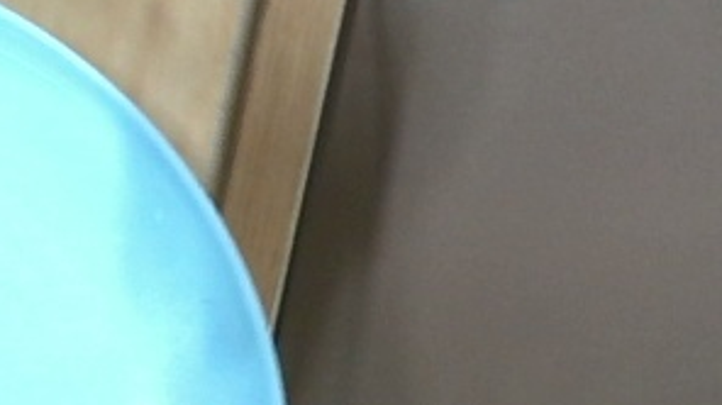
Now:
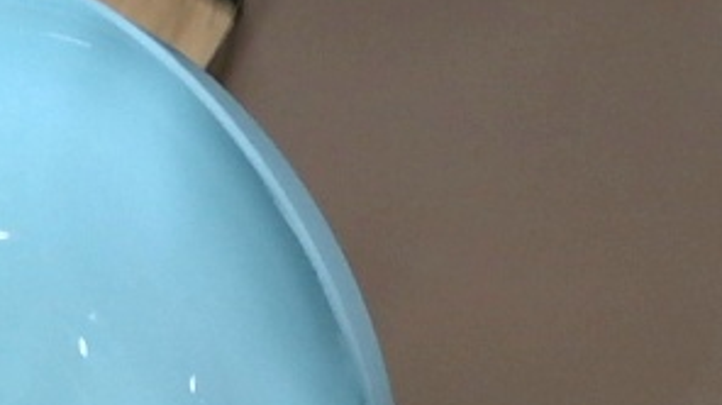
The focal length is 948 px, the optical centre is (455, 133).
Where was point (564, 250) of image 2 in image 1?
out of view
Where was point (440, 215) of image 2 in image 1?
out of view
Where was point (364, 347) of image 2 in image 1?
moved
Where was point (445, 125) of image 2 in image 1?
out of view
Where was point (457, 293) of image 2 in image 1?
out of view
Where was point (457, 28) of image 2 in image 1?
out of view
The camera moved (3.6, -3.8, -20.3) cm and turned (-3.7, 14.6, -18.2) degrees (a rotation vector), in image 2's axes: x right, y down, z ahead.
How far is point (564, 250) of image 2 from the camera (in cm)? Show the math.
In image 1: out of view, so can't triangulate
Depth ≈ 59.6 cm
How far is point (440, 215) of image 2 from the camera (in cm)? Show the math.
In image 1: out of view, so can't triangulate
Depth ≈ 57.4 cm
